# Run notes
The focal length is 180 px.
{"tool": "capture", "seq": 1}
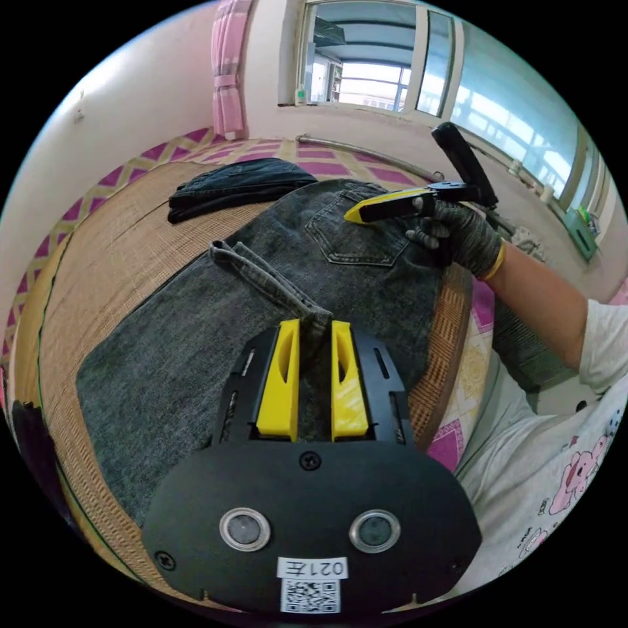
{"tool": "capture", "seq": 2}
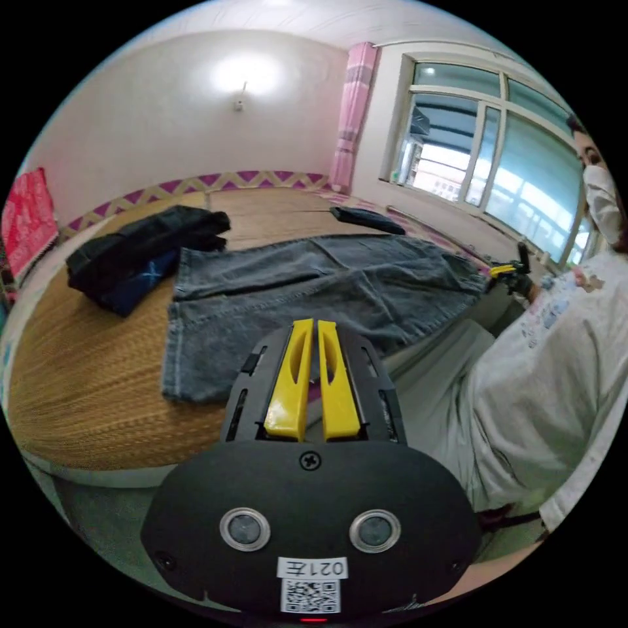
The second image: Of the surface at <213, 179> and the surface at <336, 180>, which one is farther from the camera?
The surface at <336, 180>
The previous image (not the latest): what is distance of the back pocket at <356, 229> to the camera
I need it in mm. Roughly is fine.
Around 232 millimeters
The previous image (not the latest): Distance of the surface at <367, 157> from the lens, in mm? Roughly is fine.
Around 707 millimeters
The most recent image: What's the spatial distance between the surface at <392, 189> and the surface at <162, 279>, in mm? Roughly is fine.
Around 1998 millimeters
